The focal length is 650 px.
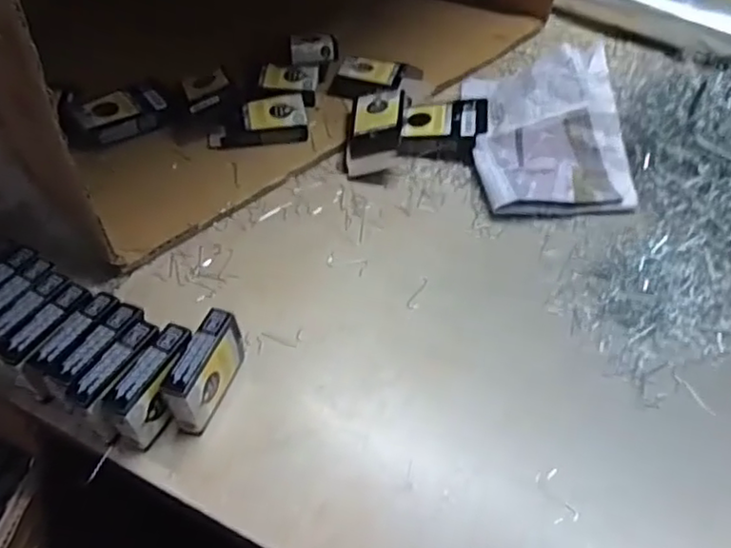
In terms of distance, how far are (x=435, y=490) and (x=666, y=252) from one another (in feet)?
0.912

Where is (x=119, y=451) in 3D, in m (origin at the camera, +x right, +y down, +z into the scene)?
(-0.171, 0.124, 0.453)

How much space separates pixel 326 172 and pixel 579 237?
24.8 centimetres

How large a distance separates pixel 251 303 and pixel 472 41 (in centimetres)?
44.3

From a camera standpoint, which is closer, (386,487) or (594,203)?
(386,487)

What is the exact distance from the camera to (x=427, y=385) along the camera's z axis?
495 millimetres

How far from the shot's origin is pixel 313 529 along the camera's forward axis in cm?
42.0

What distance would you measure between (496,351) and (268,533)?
0.723 feet

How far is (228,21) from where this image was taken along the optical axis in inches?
33.50

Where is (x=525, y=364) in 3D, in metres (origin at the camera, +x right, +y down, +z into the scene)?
(0.125, 0.071, 0.508)

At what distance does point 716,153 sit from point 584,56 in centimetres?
16.2

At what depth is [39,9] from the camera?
61.9 cm

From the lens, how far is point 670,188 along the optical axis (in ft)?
2.001

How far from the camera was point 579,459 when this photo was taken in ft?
1.494

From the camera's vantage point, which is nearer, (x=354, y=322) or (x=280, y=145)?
(x=354, y=322)

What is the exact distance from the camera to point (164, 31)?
76.4cm

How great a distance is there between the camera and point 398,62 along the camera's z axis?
0.742m

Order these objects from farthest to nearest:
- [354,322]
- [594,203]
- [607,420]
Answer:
1. [594,203]
2. [354,322]
3. [607,420]

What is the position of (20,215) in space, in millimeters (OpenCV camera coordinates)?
(-327, -56, 617)

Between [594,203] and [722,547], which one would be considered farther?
[594,203]

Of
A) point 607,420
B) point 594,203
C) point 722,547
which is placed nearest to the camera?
point 722,547

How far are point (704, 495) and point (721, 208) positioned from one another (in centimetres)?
26.6

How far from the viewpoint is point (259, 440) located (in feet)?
1.529
